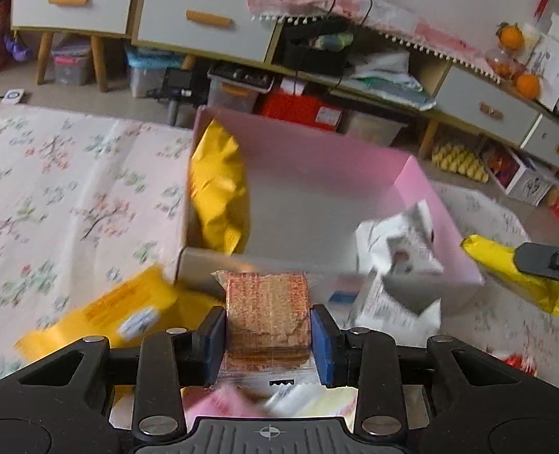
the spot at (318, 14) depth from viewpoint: 877 millimetres
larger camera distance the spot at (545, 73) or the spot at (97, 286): the spot at (545, 73)
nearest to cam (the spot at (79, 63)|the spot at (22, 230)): the spot at (22, 230)
